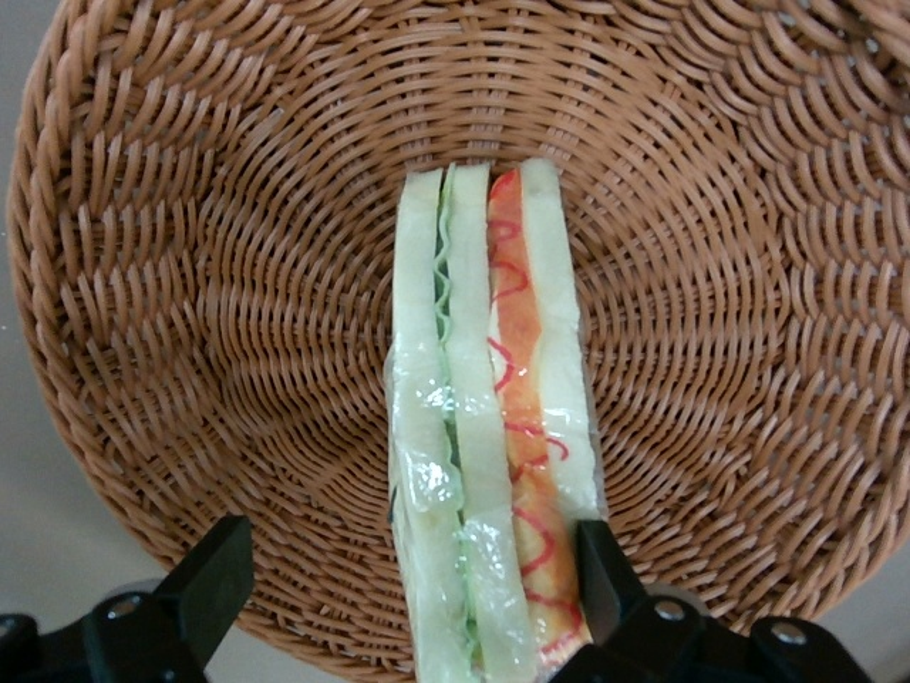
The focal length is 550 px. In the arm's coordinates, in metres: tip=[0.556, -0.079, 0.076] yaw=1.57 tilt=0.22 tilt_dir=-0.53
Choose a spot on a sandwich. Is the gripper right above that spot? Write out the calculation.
Sandwich: at (491, 413)
Where the gripper would land: (417, 525)
Gap right in the picture: about 0.022 m
Gap up in the picture: about 0.041 m
Picture right, in the arm's axes = (cos(yaw), sin(yaw)) = (cos(1.57), sin(1.57)) = (0.001, 1.000)
Picture up, in the arm's axes = (-sin(yaw), cos(yaw)) = (-1.000, 0.001)
Move = gap right * picture right + gap up * picture up = 0.022 * (0.001, 1.000) + 0.041 * (-1.000, 0.001) = (-0.041, 0.022) m
New position = tip + move = (0.556, -0.079) + (-0.041, 0.022) = (0.515, -0.057) m
Distance to move = sqrt((-0.041)^2 + 0.022^2) = 0.047 m
Lined up (within 0.02 m)? 0.047 >= 0.02, so no
